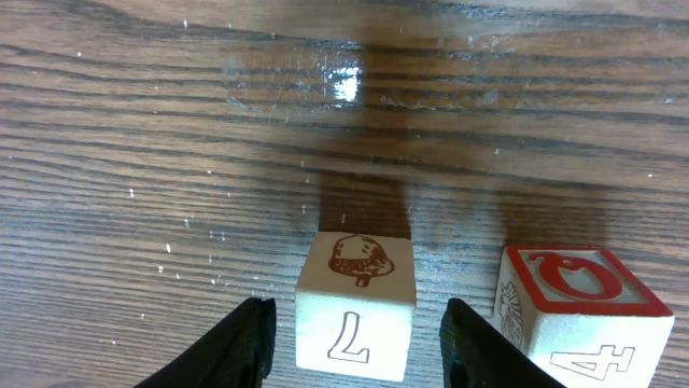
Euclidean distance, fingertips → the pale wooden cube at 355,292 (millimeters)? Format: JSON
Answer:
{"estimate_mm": 13}
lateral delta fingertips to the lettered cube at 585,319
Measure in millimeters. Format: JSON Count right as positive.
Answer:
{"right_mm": 56}
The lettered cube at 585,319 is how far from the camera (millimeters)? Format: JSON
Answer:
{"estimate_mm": 79}
